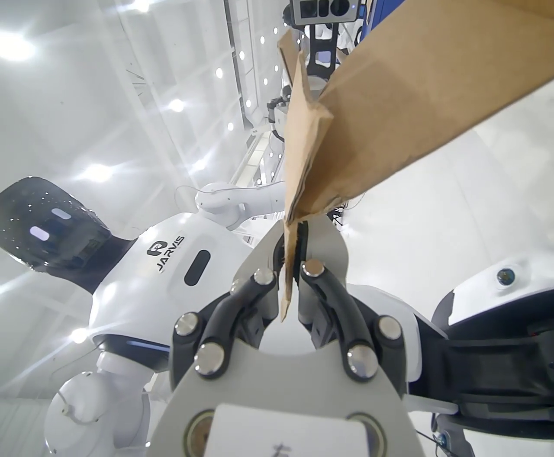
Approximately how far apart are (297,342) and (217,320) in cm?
35.1

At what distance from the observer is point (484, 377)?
20.03 inches

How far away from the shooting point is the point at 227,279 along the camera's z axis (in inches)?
14.84

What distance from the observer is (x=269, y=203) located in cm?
59.0

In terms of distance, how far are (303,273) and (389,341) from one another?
0.037m

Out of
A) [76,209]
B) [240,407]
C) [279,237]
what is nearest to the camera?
[240,407]

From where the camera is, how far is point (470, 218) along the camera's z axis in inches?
45.44

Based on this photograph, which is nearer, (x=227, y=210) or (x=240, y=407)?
(x=240, y=407)

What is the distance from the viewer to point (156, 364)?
330 millimetres

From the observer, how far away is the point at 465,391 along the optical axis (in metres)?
0.524

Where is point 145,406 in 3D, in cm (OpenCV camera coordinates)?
(-23.4, 31.7, 32.3)

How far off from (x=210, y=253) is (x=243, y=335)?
13.46 inches

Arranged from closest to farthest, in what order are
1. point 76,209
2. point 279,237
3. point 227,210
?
point 279,237 → point 76,209 → point 227,210

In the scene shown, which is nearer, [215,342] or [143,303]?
[215,342]

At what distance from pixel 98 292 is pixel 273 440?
48.3 centimetres

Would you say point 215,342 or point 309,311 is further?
point 309,311

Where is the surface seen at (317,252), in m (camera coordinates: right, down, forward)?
(0.017, 0.016, 0.099)

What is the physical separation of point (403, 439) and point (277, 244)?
79mm

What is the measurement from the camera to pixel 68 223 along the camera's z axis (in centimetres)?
38.0

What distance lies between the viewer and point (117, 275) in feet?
1.165

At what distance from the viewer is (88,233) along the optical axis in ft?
1.302

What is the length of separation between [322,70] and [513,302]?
68.2 centimetres

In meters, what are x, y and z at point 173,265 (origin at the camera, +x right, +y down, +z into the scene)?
(-0.184, 0.077, 0.347)
